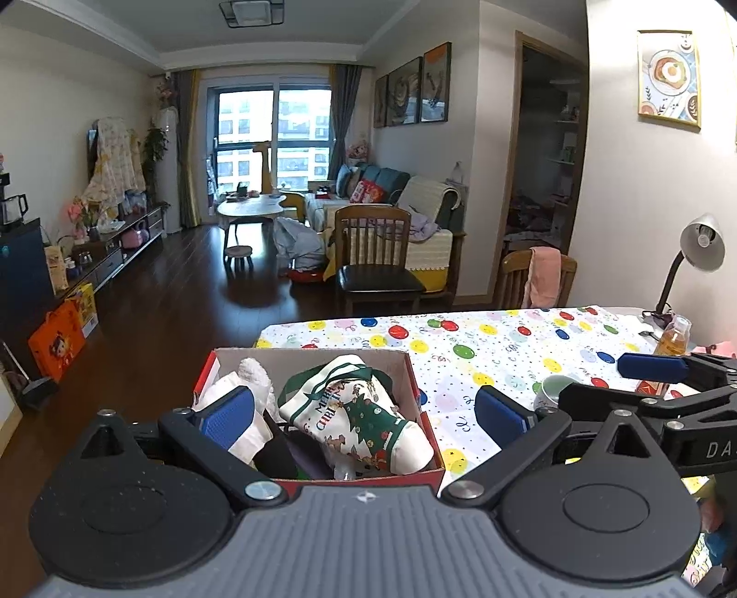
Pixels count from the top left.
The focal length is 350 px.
What depth would a depth sensor at the camera report for the spot at pixel [338, 351]?
a. 0.223 meters
b. 0.106 meters
c. 0.467 meters
-> c
What depth would a depth sensor at the camera report for the spot at pixel [458, 426]?
a. 0.483 meters
b. 0.224 meters
c. 0.048 meters
d. 0.104 meters
-> a
What depth would a depth sensor at the camera report for the spot at pixel [188, 99]?
a. 3.526 meters
b. 2.006 meters
-> a
What depth would a depth sensor at the camera report for the spot at pixel [541, 462]?
a. 0.042 meters
b. 0.026 meters
c. 0.016 meters
d. 0.070 meters
-> d
What depth would a depth sensor at the camera report for the spot at pixel [83, 253]?
a. 2.022 meters
b. 3.996 meters
c. 5.617 meters
d. 2.843 meters
-> a
What depth would a depth sensor at the camera report for the spot at pixel [199, 110]?
a. 8.242 meters
b. 3.752 meters
-> b
Say the depth of the spot at pixel [506, 370].
a. 1.173 meters
b. 0.611 meters
-> b
Estimate the real-world distance between the spot at pixel [188, 99] and the spot at pixel [458, 426].
a. 4.894 meters
b. 8.876 meters
-> a
